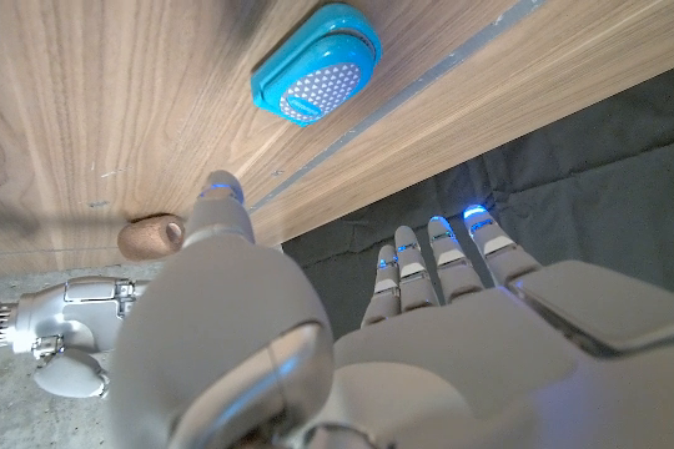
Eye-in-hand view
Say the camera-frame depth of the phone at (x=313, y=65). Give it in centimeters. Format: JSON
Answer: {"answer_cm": 16.5}
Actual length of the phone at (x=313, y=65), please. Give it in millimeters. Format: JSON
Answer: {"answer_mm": 82}
